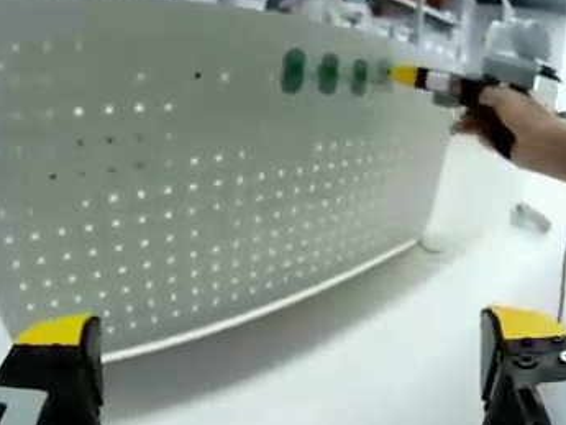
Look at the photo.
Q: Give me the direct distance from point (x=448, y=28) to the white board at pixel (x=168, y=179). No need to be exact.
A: About 5038 millimeters apart.
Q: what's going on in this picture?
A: a person's hand is holding a black device with a yellow tip near a row of green pieces on a pale board full of holes, with two gripper fingers showing at the bottom.
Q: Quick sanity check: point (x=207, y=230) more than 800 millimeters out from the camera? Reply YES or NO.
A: NO
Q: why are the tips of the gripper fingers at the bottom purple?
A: they're not purple, they're yellow and black.
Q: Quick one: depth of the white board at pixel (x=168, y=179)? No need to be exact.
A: I'd say 304 millimeters.
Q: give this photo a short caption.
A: a hand holds a yellow-tipped device up to a pegboard with green pieces on it.
